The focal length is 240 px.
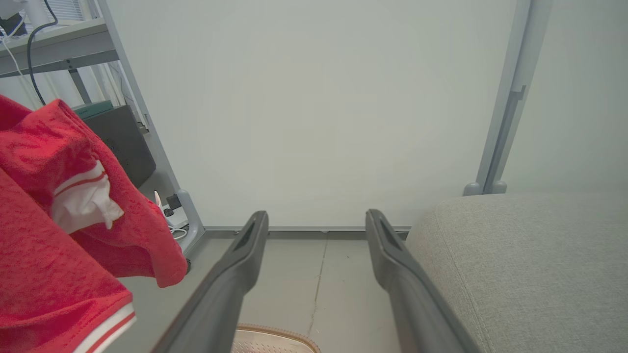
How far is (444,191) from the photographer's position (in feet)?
2.404

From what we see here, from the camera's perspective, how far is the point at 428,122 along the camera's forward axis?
2.077 feet

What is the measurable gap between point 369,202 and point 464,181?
11.21 inches

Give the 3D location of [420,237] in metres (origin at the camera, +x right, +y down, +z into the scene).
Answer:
(0.198, 0.075, 0.448)

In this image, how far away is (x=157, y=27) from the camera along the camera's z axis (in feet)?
1.917

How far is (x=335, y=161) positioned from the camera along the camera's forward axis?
28.40 inches

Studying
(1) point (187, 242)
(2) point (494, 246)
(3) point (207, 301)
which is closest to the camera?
(3) point (207, 301)

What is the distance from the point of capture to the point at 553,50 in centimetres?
51.0

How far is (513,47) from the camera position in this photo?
1.715ft

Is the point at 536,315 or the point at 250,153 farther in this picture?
the point at 250,153

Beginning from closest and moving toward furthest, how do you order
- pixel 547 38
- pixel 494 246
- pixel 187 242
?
pixel 494 246 → pixel 547 38 → pixel 187 242

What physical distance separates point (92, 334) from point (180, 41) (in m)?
0.687

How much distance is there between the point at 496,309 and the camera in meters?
0.263

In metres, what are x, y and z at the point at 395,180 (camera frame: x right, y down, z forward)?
(0.248, -0.052, 0.732)

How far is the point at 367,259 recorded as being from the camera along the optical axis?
815mm

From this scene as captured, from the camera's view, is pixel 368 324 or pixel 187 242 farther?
pixel 187 242

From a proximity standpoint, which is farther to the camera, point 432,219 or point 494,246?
point 432,219

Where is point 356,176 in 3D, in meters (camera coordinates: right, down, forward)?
(0.129, -0.063, 0.740)

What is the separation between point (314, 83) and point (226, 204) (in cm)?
50.9

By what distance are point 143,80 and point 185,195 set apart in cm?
37.8

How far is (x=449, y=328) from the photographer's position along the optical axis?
0.059 metres

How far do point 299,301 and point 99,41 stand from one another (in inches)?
38.18

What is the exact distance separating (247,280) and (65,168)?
0.187 meters
